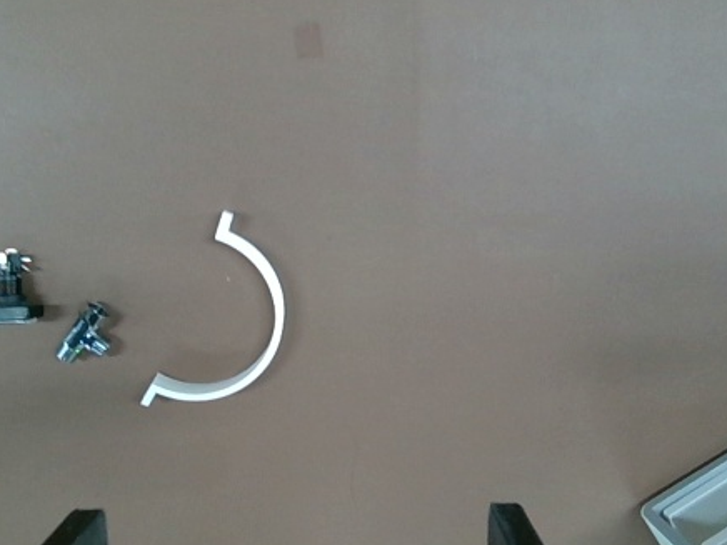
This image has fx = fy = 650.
For the log: distance between the black-capped switch at [9, 297] and the white curved strip at [277, 312]?
Answer: 240 mm
dist the spot at pixel [245, 270] to the spot at pixel [312, 0]?
Answer: 245 mm
Please tell me the depth of the spot at pixel [411, 350] as seen from the camera.
Answer: 620 mm
Distance of the black-capped switch at [9, 297] from camera < 1200 mm?
Answer: yes
need distance the spot at pixel [411, 350] to the spot at pixel [2, 115]
Answer: 424 mm
How far back from the lens is the white curved strip at [277, 312]?
Answer: 596 mm
